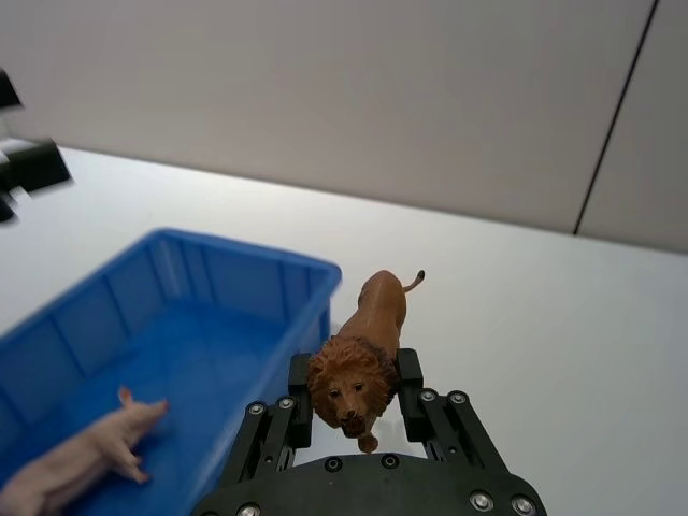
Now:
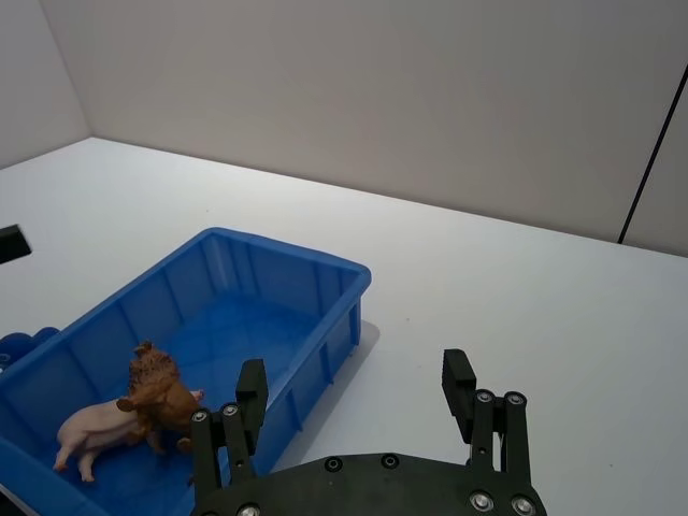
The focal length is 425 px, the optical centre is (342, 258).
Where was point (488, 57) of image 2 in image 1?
[444, 50]
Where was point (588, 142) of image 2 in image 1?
[543, 135]
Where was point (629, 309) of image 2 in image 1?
[591, 296]
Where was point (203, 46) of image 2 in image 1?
[140, 36]
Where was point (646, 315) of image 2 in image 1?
[608, 301]
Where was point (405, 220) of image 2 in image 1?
[365, 218]
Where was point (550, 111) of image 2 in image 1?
[506, 104]
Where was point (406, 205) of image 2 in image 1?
[365, 203]
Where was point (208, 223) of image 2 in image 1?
[153, 224]
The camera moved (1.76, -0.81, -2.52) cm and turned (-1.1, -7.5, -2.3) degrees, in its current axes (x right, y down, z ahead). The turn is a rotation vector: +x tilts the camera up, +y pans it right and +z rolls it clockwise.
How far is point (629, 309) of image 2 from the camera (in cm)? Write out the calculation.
Match in image 1: (591, 296)
Lens distortion: small
Without the rotation = (591, 296) rotated by (1.1, 7.5, 2.3) degrees = (670, 303)
Parallax in x = 670 - 629 = 41 px
Pixels from centre = 670 - 342 = 328 px
Depth = (focal length · move right - pixels from centre · move ahead) / parallax = (425 · 1.76 - 328 · (-2.52)) / 41 = (748 - (-826.56)) / 41 = 1574.56 / 41 = 38.4 cm
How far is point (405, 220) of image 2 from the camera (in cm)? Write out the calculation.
Match in image 1: (365, 218)
Lens distortion: small
Without the rotation = (365, 218) rotated by (1.1, 7.5, 2.3) degrees = (423, 211)
Parallax in x = 423 - 405 = 18 px
Pixels from centre = 423 - 342 = 81 px
Depth = (focal length · move right - pixels from centre · move ahead) / parallax = (425 · 1.76 - 81 · (-2.52)) / 18 = (748 - (-204.12)) / 18 = 952.12 / 18 = 52.9 cm
